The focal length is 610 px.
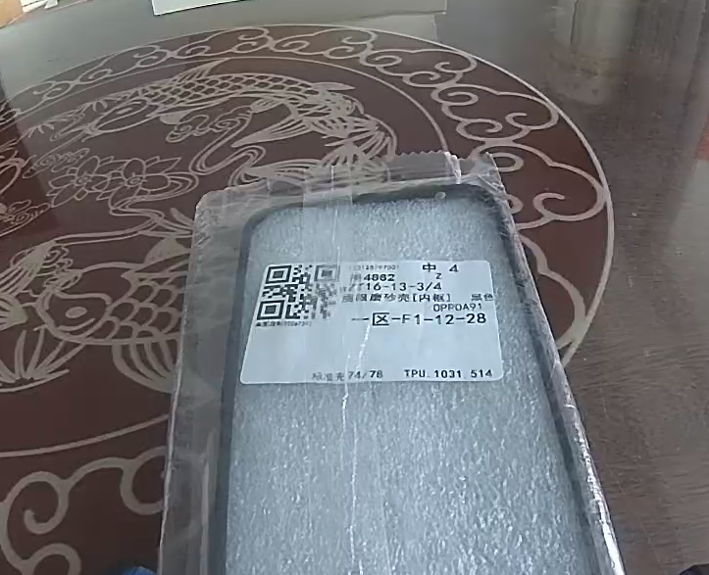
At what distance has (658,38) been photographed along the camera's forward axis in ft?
1.055

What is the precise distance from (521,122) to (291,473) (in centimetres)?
17.7

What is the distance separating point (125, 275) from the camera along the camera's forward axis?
0.181 metres

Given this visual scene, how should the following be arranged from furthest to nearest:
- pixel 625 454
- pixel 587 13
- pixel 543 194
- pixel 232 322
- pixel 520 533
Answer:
pixel 587 13, pixel 543 194, pixel 232 322, pixel 625 454, pixel 520 533

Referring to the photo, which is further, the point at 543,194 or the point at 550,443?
the point at 543,194

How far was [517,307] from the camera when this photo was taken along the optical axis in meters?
0.144

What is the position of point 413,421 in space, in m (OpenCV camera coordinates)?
(0.012, 0.028, 0.122)

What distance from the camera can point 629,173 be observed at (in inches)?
8.14

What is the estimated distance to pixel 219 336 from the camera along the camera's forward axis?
148 millimetres

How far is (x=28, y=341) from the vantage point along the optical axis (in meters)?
0.165

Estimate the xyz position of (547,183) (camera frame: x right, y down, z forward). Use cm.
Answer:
(6.6, -3.8, 20.2)

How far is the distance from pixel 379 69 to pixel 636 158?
12.6 centimetres

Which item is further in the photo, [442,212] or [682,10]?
[682,10]

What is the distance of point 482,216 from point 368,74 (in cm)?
13.2

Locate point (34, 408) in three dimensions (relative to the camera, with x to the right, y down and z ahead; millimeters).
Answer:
(-88, 29, 147)

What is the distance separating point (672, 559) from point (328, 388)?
3.30 inches

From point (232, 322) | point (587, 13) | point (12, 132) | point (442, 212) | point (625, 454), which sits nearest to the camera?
point (625, 454)

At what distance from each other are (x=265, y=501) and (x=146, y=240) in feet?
0.368

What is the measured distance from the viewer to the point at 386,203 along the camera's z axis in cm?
17.8

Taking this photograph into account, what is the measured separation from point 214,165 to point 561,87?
6.23 inches

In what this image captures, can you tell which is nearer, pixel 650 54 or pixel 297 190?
pixel 297 190

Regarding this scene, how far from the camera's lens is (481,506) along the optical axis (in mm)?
106

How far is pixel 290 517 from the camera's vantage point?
108mm
